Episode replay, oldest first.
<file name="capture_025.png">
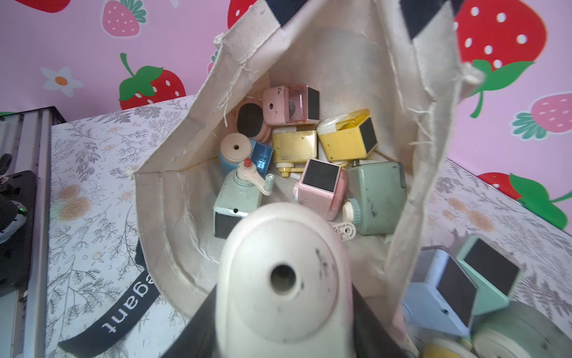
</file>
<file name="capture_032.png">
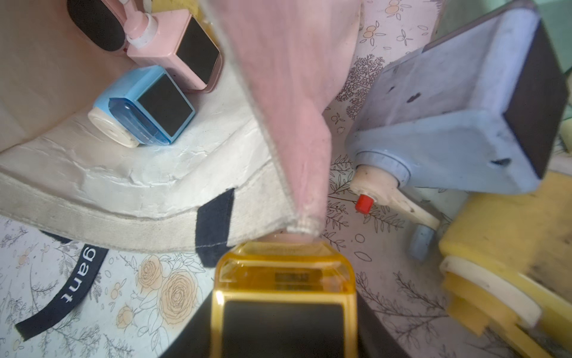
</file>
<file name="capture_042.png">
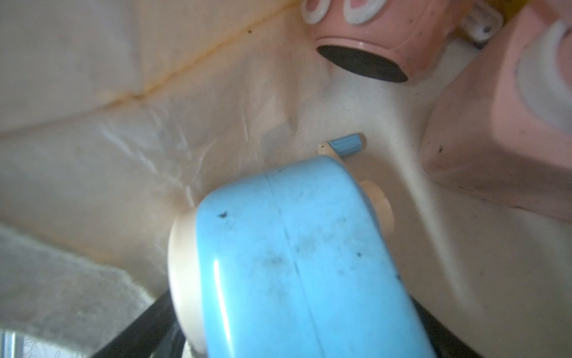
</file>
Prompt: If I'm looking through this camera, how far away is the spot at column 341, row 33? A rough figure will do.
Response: about 0.09 meters

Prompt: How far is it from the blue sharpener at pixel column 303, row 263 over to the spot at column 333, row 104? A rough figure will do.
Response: about 0.10 meters

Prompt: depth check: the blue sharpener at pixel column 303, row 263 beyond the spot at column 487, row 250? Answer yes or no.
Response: no

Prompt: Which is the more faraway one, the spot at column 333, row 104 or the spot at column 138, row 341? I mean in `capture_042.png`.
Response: the spot at column 333, row 104

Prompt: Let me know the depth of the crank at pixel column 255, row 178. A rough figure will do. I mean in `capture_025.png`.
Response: about 0.26 meters

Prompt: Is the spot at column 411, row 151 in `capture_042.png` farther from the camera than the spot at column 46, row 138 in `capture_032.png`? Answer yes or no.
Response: no

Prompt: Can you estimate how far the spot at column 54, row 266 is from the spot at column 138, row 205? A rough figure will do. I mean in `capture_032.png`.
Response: about 0.15 meters

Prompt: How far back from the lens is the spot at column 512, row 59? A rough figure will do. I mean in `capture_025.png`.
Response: about 0.38 meters

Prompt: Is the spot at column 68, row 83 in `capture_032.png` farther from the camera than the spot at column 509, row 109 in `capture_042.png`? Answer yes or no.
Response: yes

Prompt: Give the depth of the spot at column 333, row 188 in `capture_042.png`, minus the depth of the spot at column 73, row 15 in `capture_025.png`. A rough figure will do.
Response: -0.33 meters

